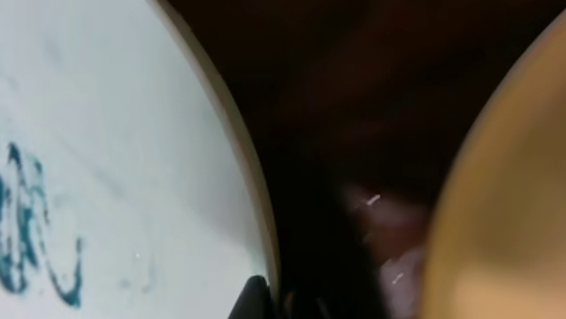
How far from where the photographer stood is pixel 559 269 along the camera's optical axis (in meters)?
0.106

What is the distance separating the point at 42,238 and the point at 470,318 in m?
0.122

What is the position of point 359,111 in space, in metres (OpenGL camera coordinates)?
(0.019, 0.012, -0.116)

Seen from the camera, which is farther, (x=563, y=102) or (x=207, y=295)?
(x=207, y=295)

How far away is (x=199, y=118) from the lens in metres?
0.110

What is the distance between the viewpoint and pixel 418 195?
0.115 meters

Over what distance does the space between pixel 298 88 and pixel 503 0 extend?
5.1cm

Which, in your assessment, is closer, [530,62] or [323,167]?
[530,62]

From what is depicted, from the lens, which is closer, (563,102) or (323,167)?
(563,102)

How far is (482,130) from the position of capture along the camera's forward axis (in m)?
0.106

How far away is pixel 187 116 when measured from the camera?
0.110 m

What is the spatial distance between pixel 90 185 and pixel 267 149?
5.0 centimetres

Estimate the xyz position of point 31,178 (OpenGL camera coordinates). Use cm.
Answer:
(-7.3, -0.5, -12.9)

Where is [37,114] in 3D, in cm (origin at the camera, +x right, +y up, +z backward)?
(-6.7, 1.2, -12.1)

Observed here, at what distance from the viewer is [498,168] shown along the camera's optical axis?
0.106 m

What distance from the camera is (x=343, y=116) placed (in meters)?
0.117

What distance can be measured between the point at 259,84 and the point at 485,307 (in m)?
0.079

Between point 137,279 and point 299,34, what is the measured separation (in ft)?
0.264

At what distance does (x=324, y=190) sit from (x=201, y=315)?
0.048 metres

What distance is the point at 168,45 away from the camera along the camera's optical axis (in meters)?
0.107

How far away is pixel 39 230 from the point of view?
134 mm
